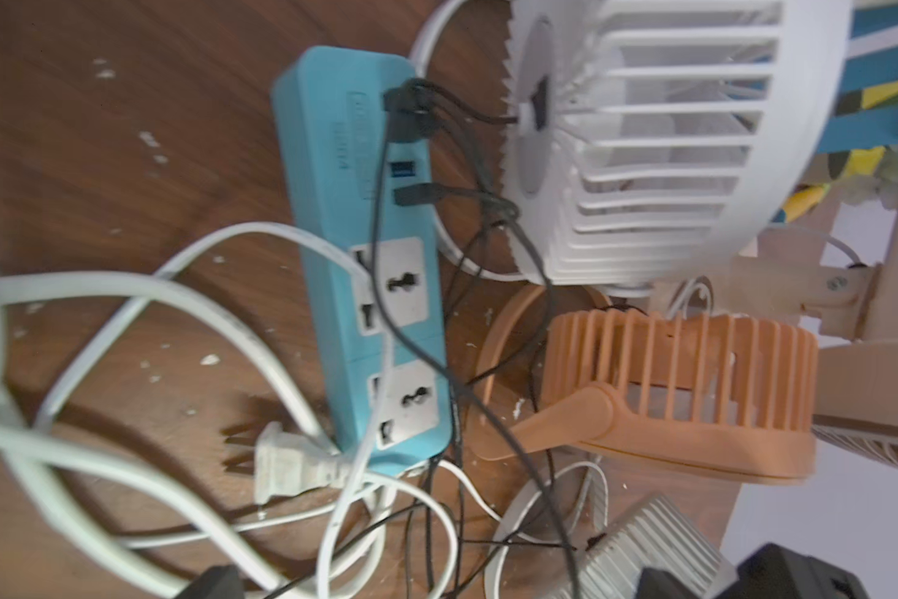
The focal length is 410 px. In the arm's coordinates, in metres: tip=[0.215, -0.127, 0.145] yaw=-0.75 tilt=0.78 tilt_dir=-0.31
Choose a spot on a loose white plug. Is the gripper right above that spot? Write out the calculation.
Loose white plug: pixel (285, 458)
Where the gripper would land: (253, 410)
Gap right in the image ≈ 0.004 m
Gap up in the image ≈ -0.014 m
Image right, in the arm's axes = (cos(yaw), sin(yaw)) = (cos(-0.75), sin(-0.75)) = (0.732, -0.682)
Image up, in the arm's axes = (-sin(yaw), cos(yaw)) = (0.682, 0.732)
Move = gap right * image right + gap up * image up = 0.004 * (0.732, -0.682) + (-0.014) * (0.682, 0.732) = (-0.007, -0.013) m
Goal = tip + move = (0.215, -0.127) + (-0.007, -0.013) = (0.208, -0.140) m
Distance to move = sqrt((-0.007)^2 + (-0.013)^2) = 0.015 m
Lined up (within 0.02 m)? 0.015 < 0.02, so yes
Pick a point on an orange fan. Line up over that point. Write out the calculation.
Orange fan: pixel (673, 382)
Where the gripper would land: (253, 410)
Gap right in the image ≈ 0.131 m
Gap up in the image ≈ 0.014 m
Image right, in the arm's axes = (cos(yaw), sin(yaw)) = (cos(-0.75), sin(-0.75)) = (0.732, -0.682)
Image up, in the arm's axes = (-sin(yaw), cos(yaw)) = (0.682, 0.732)
Move = gap right * image right + gap up * image up = 0.131 * (0.732, -0.682) + 0.014 * (0.682, 0.732) = (0.105, -0.079) m
Goal = tip + move = (0.215, -0.127) + (0.105, -0.079) = (0.320, -0.206) m
Distance to move = sqrt(0.105^2 + (-0.079)^2) = 0.131 m
Lined up to begin with (within 0.02 m)? 0.131 >= 0.02, so no
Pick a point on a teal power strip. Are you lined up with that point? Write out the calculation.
Teal power strip: pixel (355, 300)
Where the gripper would land: (253, 410)
Gap right in the image ≈ 0.033 m
Gap up in the image ≈ 0.047 m
Image right, in the arm's axes = (cos(yaw), sin(yaw)) = (cos(-0.75), sin(-0.75)) = (0.732, -0.682)
Image up, in the arm's axes = (-sin(yaw), cos(yaw)) = (0.682, 0.732)
Move = gap right * image right + gap up * image up = 0.033 * (0.732, -0.682) + 0.047 * (0.682, 0.732) = (0.056, 0.012) m
Goal = tip + move = (0.215, -0.127) + (0.056, 0.012) = (0.271, -0.115) m
Distance to move = sqrt(0.056^2 + 0.012^2) = 0.057 m
Lined up (within 0.02 m)? 0.057 >= 0.02, so no
